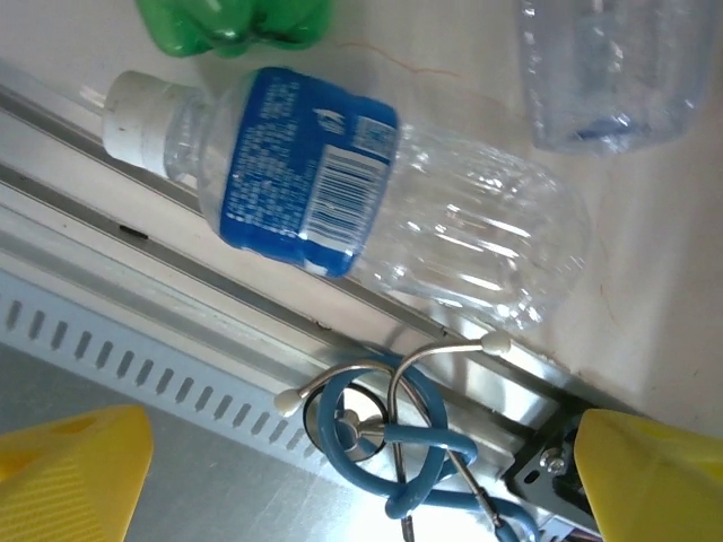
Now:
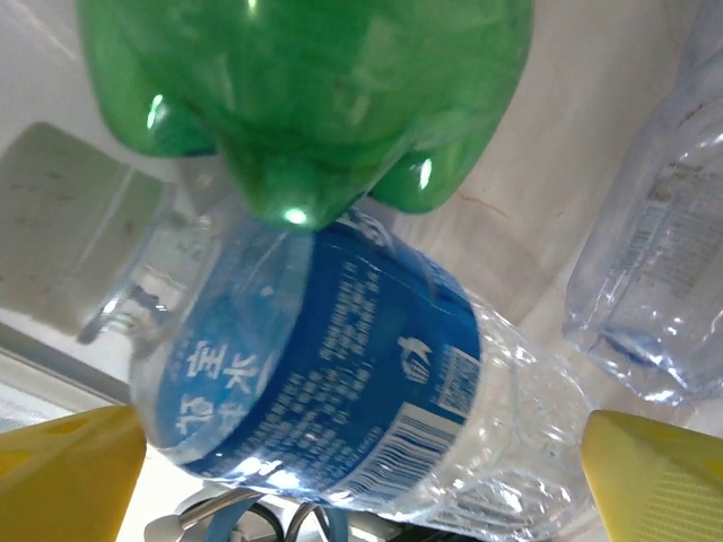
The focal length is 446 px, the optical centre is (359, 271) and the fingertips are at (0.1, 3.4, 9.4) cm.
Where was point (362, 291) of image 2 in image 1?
[285, 88]
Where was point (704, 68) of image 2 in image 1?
out of view
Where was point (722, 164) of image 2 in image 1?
out of view
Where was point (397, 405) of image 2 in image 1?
[321, 146]
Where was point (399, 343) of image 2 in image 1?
[314, 111]
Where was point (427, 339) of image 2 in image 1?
[340, 111]
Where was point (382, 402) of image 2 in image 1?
[310, 143]
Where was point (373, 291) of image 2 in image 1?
[294, 88]
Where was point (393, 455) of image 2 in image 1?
[334, 184]
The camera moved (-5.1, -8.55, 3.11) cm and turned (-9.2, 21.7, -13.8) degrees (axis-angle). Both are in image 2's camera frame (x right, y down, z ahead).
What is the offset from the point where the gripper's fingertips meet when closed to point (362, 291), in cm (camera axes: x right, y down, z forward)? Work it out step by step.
In image 1: (285, 88)
Lens distortion: small
With the camera's turn undone = (285, 88) rotated by (9.2, -21.7, 13.8) degrees = (145, -75)
Shift in y = -75 - 291 = -366 px
Pixels from centre = -75 - 271 = -346 px
Depth = (focal length * move down - pixels from centre * move ahead) / shift = (446 * (-8.55) - (-346) * 3.11) / (-366) = (-3813.3 - (-1076.06)) / (-366) = -2737.24 / (-366) = 7.5 cm
Right of the camera = (x - centre x) * depth / focal length = (362 - 359) * 7.5 / 446 = 0.1 cm
Down from the camera = (y - centre y) * depth / focal length = (291 - 271) * 7.5 / 446 = 0.3 cm
From the fingertips = (right, down, depth) - fingertips = (0.1, 0.3, 7.5) - (0.1, 3.4, 9.4) = (0.0, -3.1, -1.9) cm
Would closing now pinch that exact spot? no
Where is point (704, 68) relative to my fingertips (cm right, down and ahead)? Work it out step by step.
In image 1: out of view, so can't triangulate
Depth by eye: about 10.6 cm
Right of the camera = (x - centre x) * depth / focal length = (704 - 359) * 10.6 / 446 = 8.2 cm
Down from the camera = (y - centre y) * depth / focal length = (68 - 271) * 10.6 / 446 = -4.8 cm
From the fingertips = (right, down, depth) - fingertips = (8.2, -4.8, 10.6) - (0.1, 3.4, 9.4) = (8.1, -8.2, 1.2) cm
Would closing now pinch that exact spot? no
